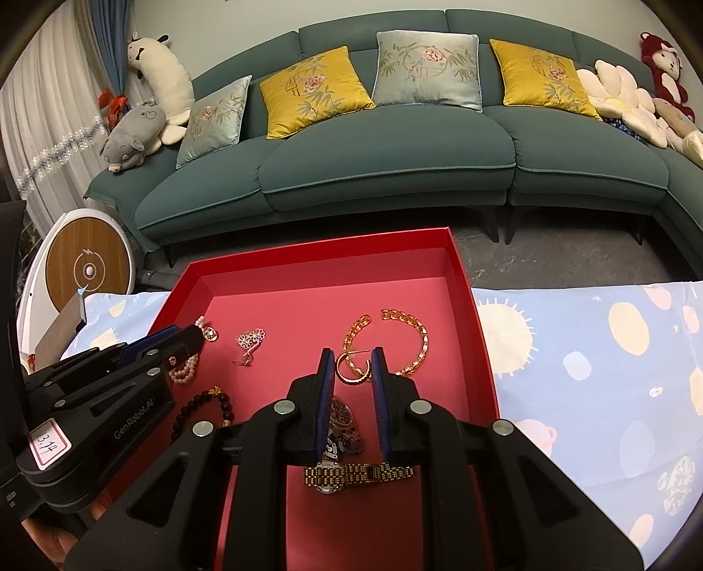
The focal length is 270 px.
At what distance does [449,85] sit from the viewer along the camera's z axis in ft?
2.36

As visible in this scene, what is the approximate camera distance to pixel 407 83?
0.77 meters

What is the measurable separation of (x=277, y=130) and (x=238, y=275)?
87.7 cm

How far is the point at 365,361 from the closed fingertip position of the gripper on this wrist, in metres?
0.05

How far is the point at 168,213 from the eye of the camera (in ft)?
2.68

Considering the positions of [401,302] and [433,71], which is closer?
[401,302]

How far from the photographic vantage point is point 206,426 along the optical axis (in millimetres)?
63

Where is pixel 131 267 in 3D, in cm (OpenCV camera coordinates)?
(-100.9, -7.9, 93.1)

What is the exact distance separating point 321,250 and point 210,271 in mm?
117

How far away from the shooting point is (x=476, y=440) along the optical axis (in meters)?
0.06

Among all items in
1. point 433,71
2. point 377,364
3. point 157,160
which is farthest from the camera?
point 157,160

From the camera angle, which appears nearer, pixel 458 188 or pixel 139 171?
pixel 458 188

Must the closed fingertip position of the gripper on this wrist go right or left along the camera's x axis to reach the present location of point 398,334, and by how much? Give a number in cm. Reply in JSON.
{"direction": "right", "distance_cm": 3.2}

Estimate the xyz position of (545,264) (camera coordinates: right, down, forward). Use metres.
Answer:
(0.603, -0.065, 0.683)

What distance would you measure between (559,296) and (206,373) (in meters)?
0.30

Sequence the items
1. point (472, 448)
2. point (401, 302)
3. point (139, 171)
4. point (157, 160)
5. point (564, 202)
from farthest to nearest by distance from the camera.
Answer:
point (157, 160) → point (139, 171) → point (564, 202) → point (401, 302) → point (472, 448)

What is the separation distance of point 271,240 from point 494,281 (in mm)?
855

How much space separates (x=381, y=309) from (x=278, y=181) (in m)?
0.62

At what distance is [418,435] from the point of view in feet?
0.22

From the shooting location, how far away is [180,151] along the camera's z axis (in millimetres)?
1019

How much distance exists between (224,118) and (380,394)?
4.137ft

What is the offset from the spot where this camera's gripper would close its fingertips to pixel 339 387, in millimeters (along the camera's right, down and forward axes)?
(-9, 31, 42)

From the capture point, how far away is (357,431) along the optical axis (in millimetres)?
144

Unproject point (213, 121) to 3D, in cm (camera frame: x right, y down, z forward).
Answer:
(-61.6, -73.0, 92.5)

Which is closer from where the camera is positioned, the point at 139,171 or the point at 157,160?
the point at 139,171

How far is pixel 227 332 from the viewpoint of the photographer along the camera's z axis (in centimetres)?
22.5

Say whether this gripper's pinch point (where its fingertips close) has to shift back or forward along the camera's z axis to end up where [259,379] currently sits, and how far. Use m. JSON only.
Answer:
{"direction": "forward", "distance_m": 0.057}
